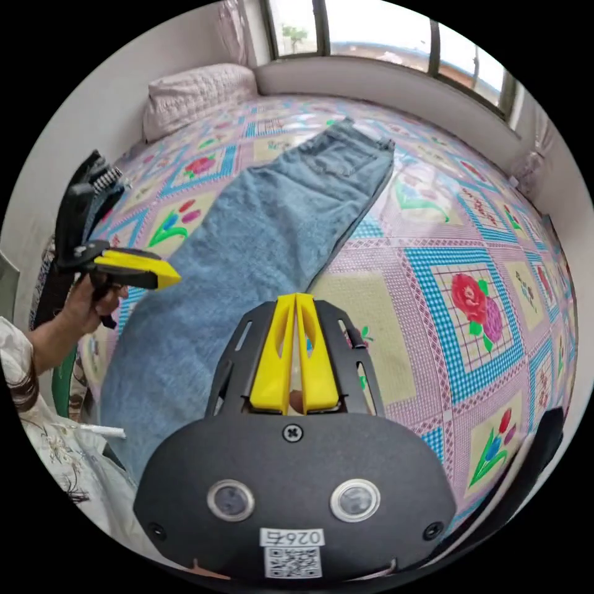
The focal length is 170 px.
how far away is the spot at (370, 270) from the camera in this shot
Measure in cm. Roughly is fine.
22 centimeters
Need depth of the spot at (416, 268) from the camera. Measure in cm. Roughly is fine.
22 centimeters
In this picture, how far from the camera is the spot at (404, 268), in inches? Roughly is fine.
9 inches
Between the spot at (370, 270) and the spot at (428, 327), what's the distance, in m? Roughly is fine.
0.11 meters
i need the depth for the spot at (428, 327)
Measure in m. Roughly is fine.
0.19 meters
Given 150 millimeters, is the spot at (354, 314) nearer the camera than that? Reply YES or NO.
NO
